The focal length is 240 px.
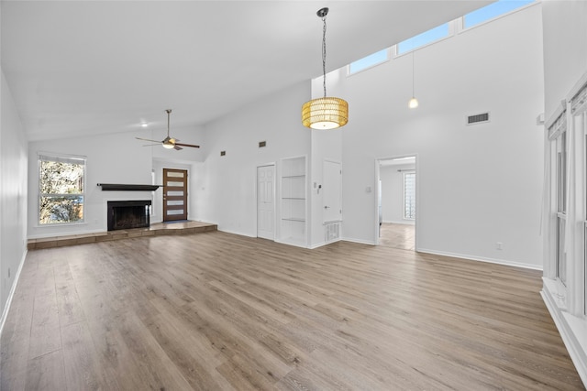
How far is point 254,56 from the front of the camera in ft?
12.0

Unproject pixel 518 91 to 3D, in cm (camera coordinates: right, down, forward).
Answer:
(381, -177, 402)

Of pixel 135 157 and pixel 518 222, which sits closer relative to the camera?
pixel 518 222

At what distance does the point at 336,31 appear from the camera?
334 cm

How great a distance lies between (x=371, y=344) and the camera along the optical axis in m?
1.95

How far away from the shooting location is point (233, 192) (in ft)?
24.3

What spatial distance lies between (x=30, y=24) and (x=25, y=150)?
4.47 meters

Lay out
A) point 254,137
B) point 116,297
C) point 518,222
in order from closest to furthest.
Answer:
1. point 116,297
2. point 518,222
3. point 254,137

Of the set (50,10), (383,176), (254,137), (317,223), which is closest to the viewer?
(50,10)

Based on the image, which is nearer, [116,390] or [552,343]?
[116,390]

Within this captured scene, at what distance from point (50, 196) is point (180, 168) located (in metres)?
3.92

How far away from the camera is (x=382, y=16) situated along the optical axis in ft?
10.1

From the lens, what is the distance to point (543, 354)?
180 centimetres

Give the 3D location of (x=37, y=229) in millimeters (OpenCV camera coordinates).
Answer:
(-6153, 815, 5711)

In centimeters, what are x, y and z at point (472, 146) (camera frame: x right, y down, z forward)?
(335, -91, 445)

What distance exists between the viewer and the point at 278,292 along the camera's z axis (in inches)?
117

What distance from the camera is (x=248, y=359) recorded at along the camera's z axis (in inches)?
69.7

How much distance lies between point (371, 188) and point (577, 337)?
14.1 ft

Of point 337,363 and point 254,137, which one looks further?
point 254,137

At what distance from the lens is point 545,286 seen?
2.72 meters

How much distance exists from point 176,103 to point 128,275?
346 cm

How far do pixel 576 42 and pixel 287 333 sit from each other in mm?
3369

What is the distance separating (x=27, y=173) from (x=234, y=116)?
16.6 feet
